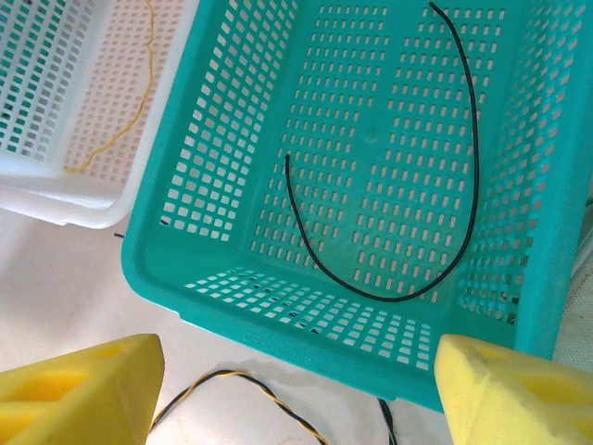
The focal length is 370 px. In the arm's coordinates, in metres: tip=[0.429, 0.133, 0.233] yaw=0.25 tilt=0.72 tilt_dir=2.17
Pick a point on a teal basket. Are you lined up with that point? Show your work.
Teal basket: pixel (350, 87)
Where the gripper would land if lowered vertically: (368, 318)
Error right in the picture: about -0.013 m
Error up in the picture: about 0.203 m
Picture right, in the arm's axes = (cos(yaw), sin(yaw)) = (cos(0.25), sin(0.25)) = (0.969, 0.247)
Picture up, in the arm's axes = (-sin(yaw), cos(yaw)) = (-0.247, 0.969)
Move = error right * picture right + error up * picture up = -0.013 * (0.969, 0.247) + 0.203 * (-0.247, 0.969) = (-0.063, 0.193) m
New position = tip + move = (0.429, 0.133) + (-0.063, 0.193) = (0.366, 0.326) m
Distance to move = sqrt((-0.063)^2 + 0.193^2) = 0.203 m
Lined up (within 0.02 m)? 0.203 >= 0.02, so no
